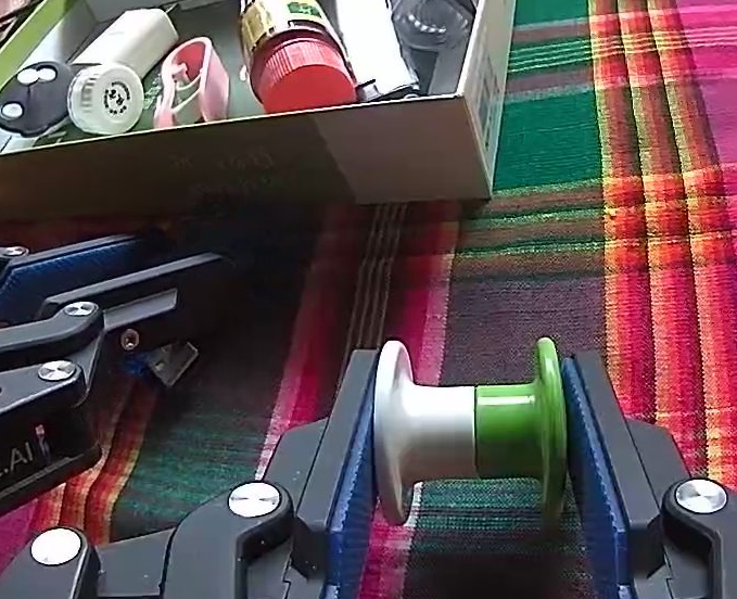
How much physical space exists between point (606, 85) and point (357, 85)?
0.245ft

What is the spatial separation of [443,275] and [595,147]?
5.4 centimetres

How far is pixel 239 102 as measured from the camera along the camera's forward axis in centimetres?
23.2

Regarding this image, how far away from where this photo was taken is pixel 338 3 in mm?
226

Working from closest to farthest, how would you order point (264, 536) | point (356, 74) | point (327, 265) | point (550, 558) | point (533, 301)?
point (264, 536) → point (550, 558) → point (533, 301) → point (327, 265) → point (356, 74)

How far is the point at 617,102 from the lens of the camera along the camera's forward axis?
0.563ft

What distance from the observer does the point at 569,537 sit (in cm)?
11.7

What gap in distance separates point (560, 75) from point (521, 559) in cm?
13.8

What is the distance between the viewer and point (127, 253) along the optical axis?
0.178 m

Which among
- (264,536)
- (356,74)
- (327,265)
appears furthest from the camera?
(356,74)

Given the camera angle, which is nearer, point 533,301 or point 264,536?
point 264,536

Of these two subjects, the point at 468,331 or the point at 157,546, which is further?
the point at 468,331

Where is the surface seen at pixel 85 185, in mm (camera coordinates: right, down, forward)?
(-95, -35, 206)

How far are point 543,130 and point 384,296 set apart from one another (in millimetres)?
65

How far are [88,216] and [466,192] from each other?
13.7cm

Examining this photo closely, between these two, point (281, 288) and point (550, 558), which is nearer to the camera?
point (550, 558)

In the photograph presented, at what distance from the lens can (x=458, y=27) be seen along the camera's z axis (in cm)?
20.0

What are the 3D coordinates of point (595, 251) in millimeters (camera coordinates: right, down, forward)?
(53, -11, 149)

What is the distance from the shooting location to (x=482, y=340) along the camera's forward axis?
0.484 feet

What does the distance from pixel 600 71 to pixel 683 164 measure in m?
0.045

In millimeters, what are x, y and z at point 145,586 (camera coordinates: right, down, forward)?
(-28, 36, 74)

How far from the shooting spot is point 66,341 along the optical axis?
0.409 ft

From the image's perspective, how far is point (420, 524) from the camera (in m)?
0.129
